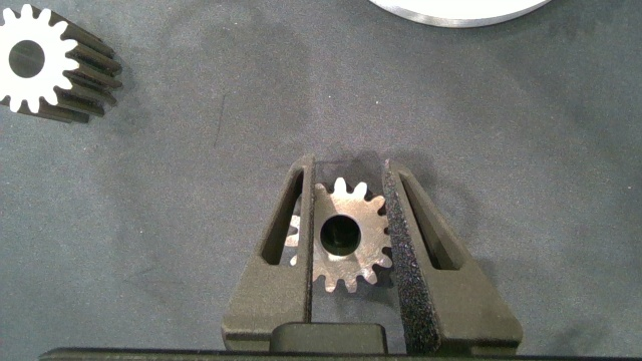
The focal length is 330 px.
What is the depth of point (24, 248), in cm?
14.9
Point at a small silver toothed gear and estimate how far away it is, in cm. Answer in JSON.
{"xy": [349, 236], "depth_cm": 12.5}
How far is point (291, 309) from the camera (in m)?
0.067
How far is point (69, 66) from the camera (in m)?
0.121
